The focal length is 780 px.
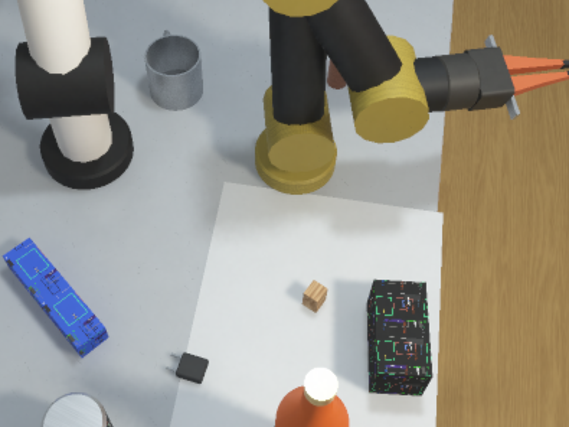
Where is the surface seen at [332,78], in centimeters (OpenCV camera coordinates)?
(7.8, -22.0, 126.4)

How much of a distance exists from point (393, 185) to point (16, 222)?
1.859 feet

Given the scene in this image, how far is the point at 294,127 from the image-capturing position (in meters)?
1.059

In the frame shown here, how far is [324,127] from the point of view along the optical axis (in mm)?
1076

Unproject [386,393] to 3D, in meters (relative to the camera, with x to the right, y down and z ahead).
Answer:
(0.131, 0.229, 1.017)

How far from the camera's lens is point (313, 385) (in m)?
0.711

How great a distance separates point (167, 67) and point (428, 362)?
642 millimetres

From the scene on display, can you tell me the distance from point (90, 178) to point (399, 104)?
1.554 ft

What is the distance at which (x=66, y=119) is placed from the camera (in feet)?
3.465

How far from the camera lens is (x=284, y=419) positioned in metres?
0.792

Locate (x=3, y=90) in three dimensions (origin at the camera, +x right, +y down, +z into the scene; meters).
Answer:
(-0.464, -0.203, 1.255)

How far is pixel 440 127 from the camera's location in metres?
1.248

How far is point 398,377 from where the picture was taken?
965mm

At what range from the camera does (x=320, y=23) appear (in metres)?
0.883

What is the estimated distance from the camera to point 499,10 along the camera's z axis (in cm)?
264.5
